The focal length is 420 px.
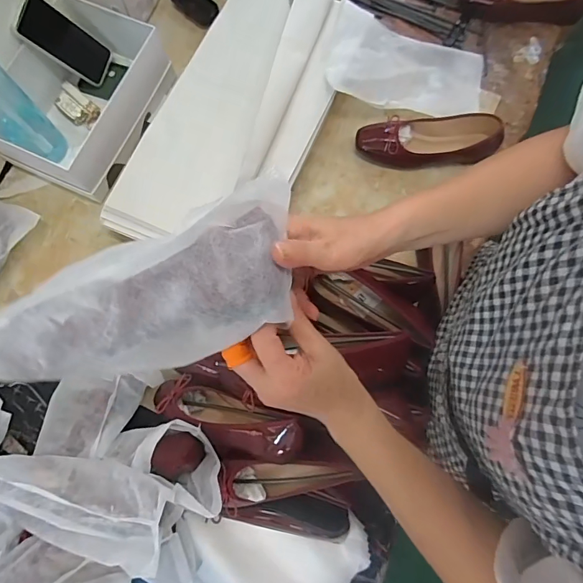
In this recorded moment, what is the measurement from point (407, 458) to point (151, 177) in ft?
1.996

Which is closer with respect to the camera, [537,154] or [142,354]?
[142,354]

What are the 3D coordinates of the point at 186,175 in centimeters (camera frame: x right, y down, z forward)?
(-19.1, -20.9, 74.4)

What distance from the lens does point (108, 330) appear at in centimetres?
28.7

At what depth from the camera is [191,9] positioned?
0.840 m

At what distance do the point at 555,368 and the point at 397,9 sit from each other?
2.971ft

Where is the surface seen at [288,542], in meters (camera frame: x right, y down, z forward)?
(-0.007, 0.378, 0.630)

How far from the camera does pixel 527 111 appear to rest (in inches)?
32.45

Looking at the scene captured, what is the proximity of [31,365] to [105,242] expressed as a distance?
1.617 ft

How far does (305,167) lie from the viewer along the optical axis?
78.6cm

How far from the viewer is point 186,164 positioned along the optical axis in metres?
0.747

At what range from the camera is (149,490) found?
1.639ft

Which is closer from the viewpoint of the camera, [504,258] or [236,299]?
[236,299]

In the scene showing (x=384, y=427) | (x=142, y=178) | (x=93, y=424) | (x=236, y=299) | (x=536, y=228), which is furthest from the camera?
(x=142, y=178)

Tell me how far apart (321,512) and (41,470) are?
397mm

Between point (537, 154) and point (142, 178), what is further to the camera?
point (142, 178)

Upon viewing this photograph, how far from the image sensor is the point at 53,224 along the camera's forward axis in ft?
2.435

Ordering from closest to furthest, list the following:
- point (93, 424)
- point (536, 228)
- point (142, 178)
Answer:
point (536, 228)
point (93, 424)
point (142, 178)

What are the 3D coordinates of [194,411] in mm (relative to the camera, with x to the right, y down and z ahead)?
(-149, 182, 627)

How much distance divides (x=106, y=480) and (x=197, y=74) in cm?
67.0

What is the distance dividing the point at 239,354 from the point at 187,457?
0.331 meters

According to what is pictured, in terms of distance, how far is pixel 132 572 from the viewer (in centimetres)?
48.3

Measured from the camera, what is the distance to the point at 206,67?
0.737m
